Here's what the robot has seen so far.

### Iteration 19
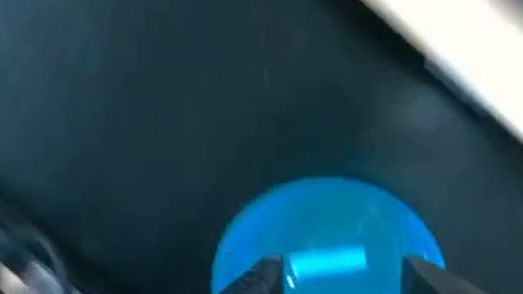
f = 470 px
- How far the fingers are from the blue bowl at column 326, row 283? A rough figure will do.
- 18 centimetres in a straight line.

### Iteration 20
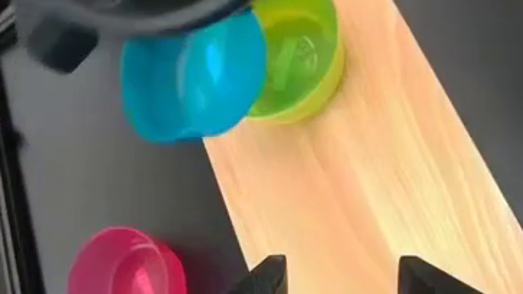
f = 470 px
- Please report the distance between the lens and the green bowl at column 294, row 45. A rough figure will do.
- The green bowl at column 294, row 45 sits about 39 centimetres away.

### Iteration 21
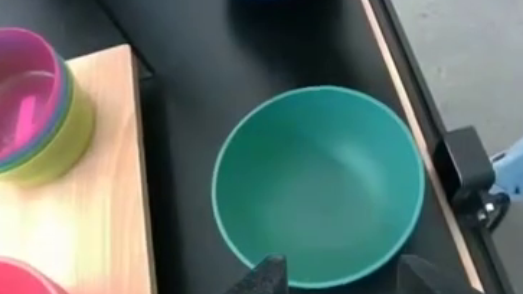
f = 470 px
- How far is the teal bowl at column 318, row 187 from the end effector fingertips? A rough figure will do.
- I'd put it at 28 centimetres.
